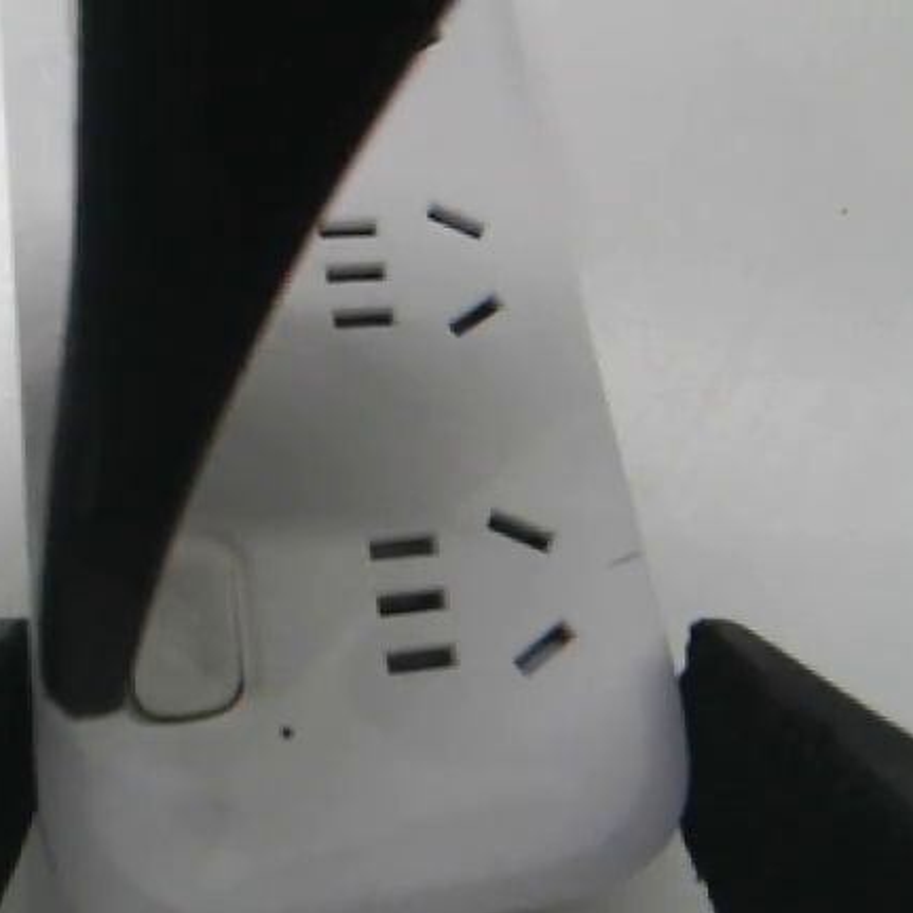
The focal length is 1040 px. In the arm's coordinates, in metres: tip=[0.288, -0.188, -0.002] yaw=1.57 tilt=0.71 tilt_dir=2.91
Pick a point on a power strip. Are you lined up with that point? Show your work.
Power strip: at (398, 723)
Going straight down, the gripper lands at: (370, 737)
Error right in the image ≈ 0.000 m
Error up in the image ≈ 0.000 m
Image right, in the arm's axes = (cos(yaw), sin(yaw)) = (cos(1.57), sin(1.57)) = (0.001, 1.000)
Image up, in the arm's axes = (-sin(yaw), cos(yaw)) = (-1.000, 0.001)
Move = error right · image right + error up · image up = 0.000 · (0.001, 1.000) + 0.000 · (-1.000, 0.001) = (0.000, 0.000) m
Goal = tip + move = (0.288, -0.188) + (0.000, 0.000) = (0.288, -0.188) m
Distance to move = √(0.000² + 0.000²) = 0.000 m
Lined up (within 0.02 m)? 0.000 < 0.02, so yes
